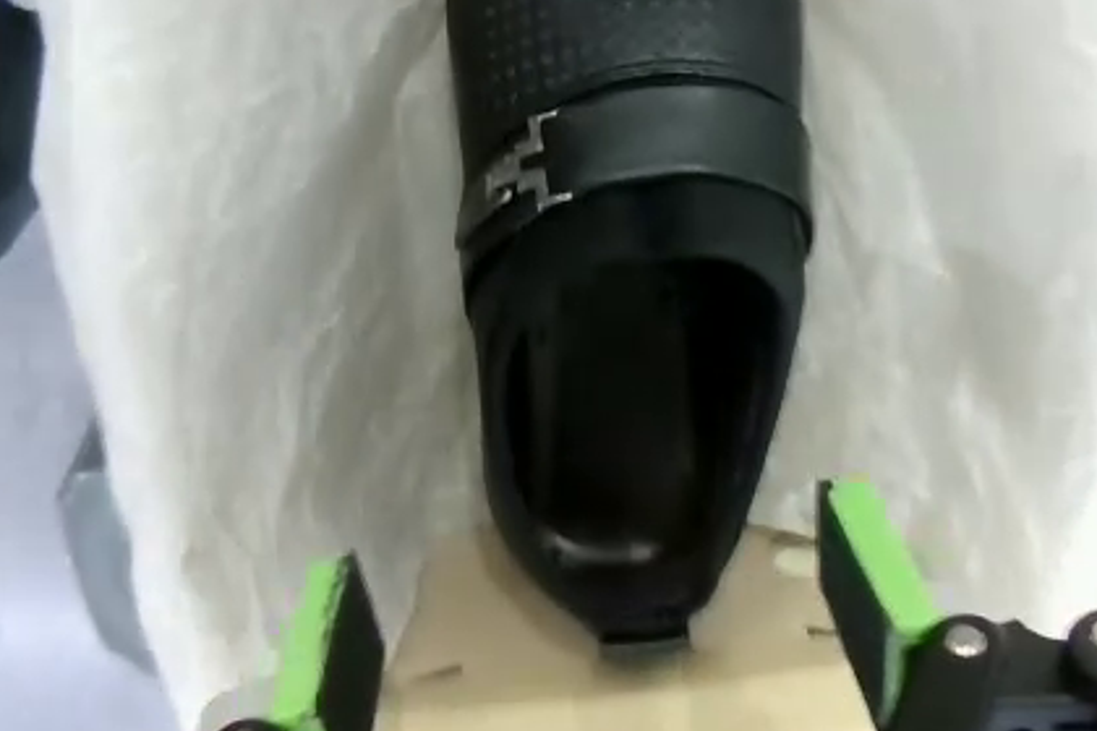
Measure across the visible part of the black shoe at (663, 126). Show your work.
Physical span ≈ 7.9 cm
Endpoints: (461, 135), (798, 121)
Span in the image = sqrt((798 - 461)^2 + (135 - 121)^2) = 337 px
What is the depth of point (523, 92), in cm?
21.2
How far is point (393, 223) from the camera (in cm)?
26.4
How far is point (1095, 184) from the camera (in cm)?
17.7
